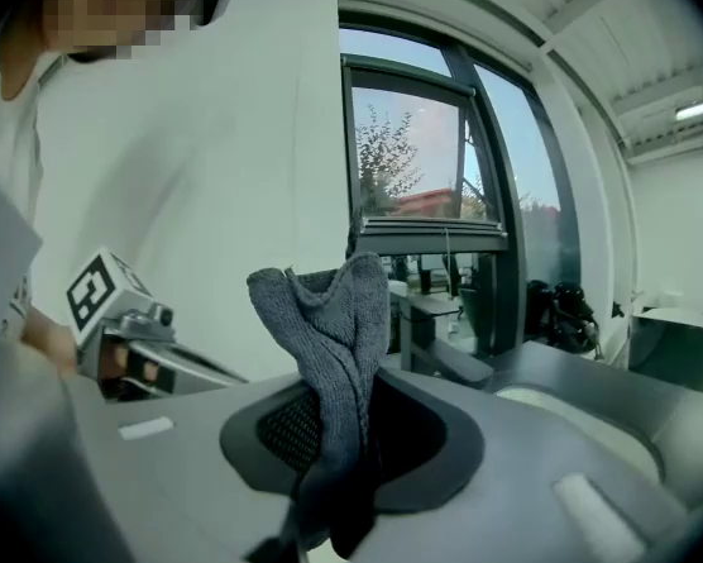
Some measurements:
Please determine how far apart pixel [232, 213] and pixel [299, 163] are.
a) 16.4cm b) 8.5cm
a)
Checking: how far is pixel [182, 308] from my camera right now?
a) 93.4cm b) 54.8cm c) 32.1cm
c)
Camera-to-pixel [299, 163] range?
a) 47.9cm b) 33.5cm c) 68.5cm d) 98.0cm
b)
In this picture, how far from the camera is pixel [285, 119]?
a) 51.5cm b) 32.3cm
b)
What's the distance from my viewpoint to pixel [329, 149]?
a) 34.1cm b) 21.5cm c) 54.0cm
a)
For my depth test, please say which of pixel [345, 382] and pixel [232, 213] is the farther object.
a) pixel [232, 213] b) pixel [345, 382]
a)
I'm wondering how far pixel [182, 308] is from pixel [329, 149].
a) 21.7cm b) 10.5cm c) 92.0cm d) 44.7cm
d)
